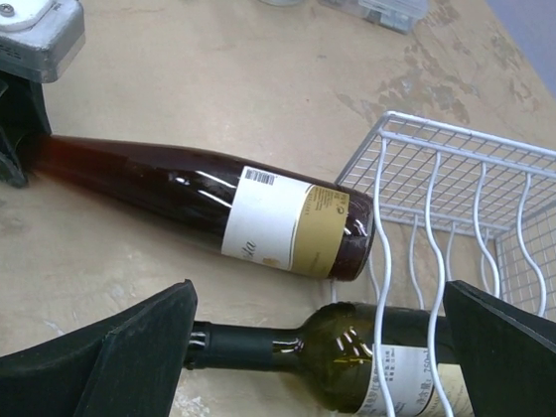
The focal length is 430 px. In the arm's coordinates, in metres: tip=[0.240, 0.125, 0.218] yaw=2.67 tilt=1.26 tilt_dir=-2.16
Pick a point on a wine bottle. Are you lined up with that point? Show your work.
Wine bottle: at (279, 218)
Spot straight below the gripper: (241, 352)
Error right in the image ≈ 0.016 m
Error up in the image ≈ 0.086 m
Image right, in the arm's axes = (cos(yaw), sin(yaw)) = (cos(2.67), sin(2.67)) = (-0.891, 0.454)
Image up, in the arm's axes = (-sin(yaw), cos(yaw)) = (-0.454, -0.891)
Move = error right × image right + error up × image up = 0.016 × (-0.891, 0.454) + 0.086 × (-0.454, -0.891) = (-0.053, -0.069) m
Target = tip + move = (0.240, 0.125) + (-0.053, -0.069) = (0.187, 0.056) m
Length of the move = √((-0.053)² + (-0.069)²) = 0.087 m
Lined up (within 0.02 m)? 0.087 ≥ 0.02, so no
